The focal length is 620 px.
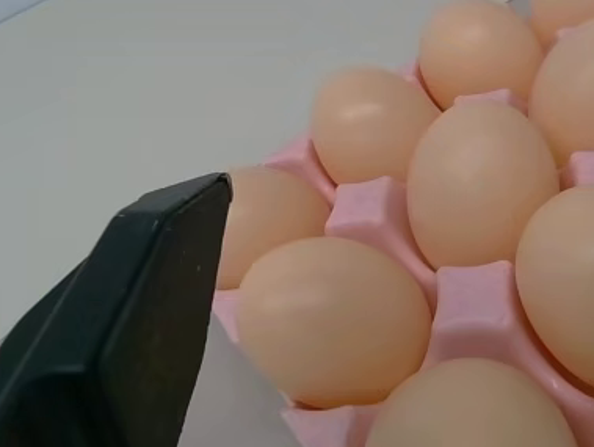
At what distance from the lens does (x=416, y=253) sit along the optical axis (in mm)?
151

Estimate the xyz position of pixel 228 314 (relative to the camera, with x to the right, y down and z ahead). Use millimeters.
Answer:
(-16, 21, 154)

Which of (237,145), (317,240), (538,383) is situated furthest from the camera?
(237,145)

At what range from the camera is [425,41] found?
7.62 inches

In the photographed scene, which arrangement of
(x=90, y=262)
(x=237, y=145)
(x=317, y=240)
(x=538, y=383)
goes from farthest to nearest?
(x=237, y=145), (x=317, y=240), (x=538, y=383), (x=90, y=262)

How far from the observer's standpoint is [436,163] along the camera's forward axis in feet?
0.48

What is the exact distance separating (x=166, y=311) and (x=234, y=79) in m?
0.25

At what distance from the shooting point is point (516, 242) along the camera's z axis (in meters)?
0.14

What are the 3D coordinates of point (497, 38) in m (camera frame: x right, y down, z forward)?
(0.062, -0.057, 0.182)

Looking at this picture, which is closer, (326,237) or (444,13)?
(326,237)

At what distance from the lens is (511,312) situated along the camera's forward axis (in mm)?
126

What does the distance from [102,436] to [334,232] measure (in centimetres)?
9.9

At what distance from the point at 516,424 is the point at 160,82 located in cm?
27.5

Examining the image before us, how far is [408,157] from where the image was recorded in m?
0.17

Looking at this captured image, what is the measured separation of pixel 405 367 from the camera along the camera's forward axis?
13.2 centimetres

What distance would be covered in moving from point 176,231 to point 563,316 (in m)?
0.08

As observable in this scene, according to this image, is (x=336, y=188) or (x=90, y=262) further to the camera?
(x=336, y=188)

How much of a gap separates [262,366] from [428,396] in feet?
0.12

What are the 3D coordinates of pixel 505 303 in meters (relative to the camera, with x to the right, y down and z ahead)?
(0.043, 0.017, 0.126)

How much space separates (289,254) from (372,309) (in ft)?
0.07

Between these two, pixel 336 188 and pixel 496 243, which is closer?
pixel 496 243

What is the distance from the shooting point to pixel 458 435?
0.11 m

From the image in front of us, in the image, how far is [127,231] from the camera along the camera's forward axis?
0.08m
